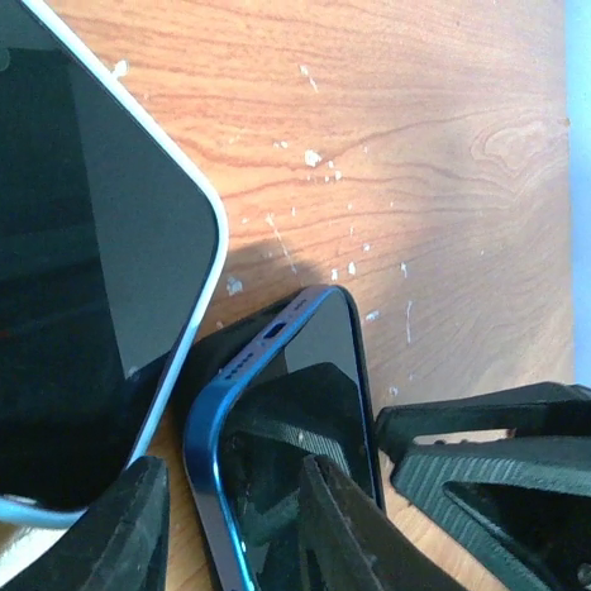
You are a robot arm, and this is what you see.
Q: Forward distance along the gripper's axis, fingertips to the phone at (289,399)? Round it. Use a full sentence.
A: The fingertips would draw even with the phone at (289,399) after a forward move of 0.03 meters.
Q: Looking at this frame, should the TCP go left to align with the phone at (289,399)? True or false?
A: False
